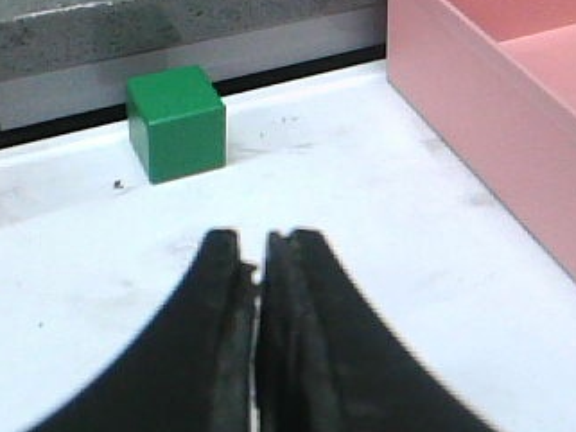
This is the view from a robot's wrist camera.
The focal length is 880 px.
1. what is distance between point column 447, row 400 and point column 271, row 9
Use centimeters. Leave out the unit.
50.4
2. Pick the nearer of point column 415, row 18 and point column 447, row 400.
point column 447, row 400
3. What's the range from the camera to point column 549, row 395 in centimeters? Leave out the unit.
44.3
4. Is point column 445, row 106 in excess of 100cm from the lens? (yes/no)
no
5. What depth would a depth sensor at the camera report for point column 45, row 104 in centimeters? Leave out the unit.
54.1
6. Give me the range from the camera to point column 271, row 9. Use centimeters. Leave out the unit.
55.8
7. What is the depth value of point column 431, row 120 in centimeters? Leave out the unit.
57.3
